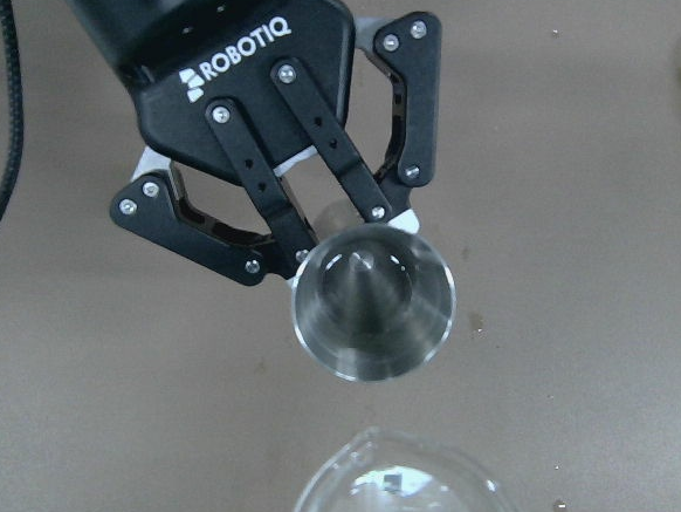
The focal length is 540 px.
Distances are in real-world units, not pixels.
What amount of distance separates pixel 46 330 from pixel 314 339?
0.29m

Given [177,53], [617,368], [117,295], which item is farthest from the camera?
[617,368]

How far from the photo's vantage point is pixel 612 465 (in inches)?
15.65

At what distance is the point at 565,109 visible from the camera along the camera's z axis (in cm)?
41.9

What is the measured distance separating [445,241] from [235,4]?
27.4 cm

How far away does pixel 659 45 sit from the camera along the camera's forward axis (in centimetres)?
43.1

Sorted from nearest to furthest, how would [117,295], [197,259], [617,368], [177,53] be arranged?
[177,53] → [197,259] → [117,295] → [617,368]

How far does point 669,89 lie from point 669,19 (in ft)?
0.20

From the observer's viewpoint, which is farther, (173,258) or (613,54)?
(613,54)

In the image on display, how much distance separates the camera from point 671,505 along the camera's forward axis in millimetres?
399

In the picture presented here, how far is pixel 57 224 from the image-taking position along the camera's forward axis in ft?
1.24

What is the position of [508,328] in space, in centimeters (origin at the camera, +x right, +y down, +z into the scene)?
(12.5, 5.4, 40.0)

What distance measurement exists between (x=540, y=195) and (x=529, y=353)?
12.0cm

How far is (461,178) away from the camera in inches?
16.03

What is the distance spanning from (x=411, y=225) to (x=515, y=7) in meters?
0.31

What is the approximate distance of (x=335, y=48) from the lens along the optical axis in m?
0.17

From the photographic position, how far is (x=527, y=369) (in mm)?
398

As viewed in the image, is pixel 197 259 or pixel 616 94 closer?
pixel 197 259

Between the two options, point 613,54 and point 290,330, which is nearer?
point 290,330

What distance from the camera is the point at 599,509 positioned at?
15.50 inches

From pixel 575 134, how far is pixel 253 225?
0.26m

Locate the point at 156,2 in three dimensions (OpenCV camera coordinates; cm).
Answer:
(-5.0, -6.9, 14.7)

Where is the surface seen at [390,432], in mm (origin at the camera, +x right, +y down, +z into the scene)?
(35, 126, 386)
